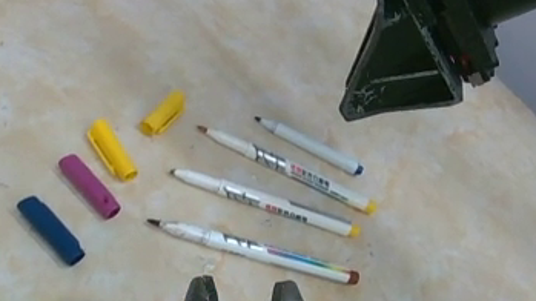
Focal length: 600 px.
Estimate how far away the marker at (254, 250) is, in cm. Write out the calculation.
Actual size ≈ 13.4 cm
Edge pixels: (147, 222), (358, 278)
Size in the image = √((358 - 147)² + (278 - 222)²) = 218 px
Depth = focal length · actual size / size in the image = 600 · 13.4 / 218 = 36.9 cm
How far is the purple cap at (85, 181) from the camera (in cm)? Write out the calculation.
Actual size ≈ 4.4 cm
Edge pixels: (63, 157), (115, 214)
Size in the image = √((115 - 63)² + (214 - 157)²) = 77 px
Depth = focal length · actual size / size in the image = 600 · 4.4 / 77 = 34.3 cm
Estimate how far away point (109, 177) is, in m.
0.351
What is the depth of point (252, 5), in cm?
52.1
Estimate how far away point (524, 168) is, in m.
0.555
